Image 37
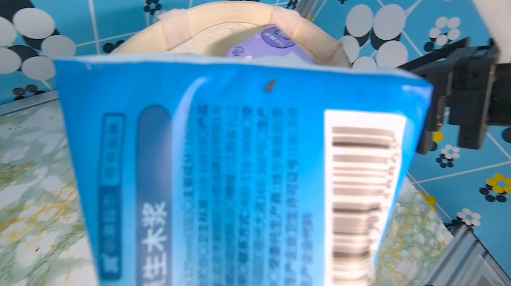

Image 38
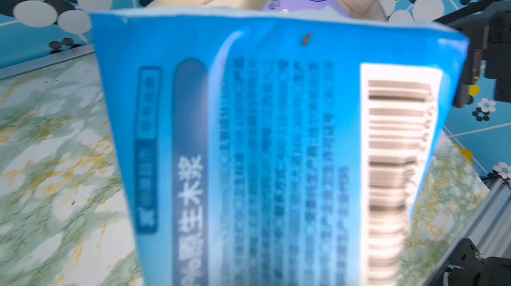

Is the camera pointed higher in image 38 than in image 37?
no
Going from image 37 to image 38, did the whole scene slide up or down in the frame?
up
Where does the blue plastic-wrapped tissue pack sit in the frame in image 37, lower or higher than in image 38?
lower
